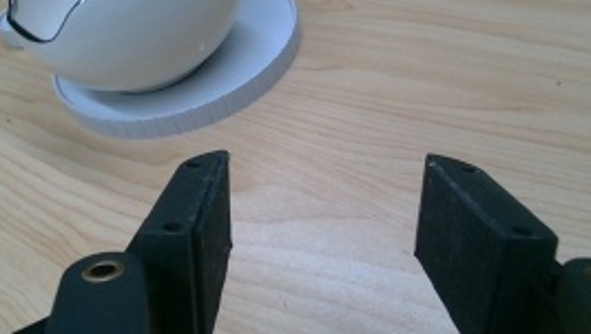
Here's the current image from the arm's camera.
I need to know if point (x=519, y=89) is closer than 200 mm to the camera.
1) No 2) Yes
1
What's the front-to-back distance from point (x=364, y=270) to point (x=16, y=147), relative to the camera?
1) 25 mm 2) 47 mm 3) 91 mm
3
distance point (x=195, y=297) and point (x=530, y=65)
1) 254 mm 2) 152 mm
1
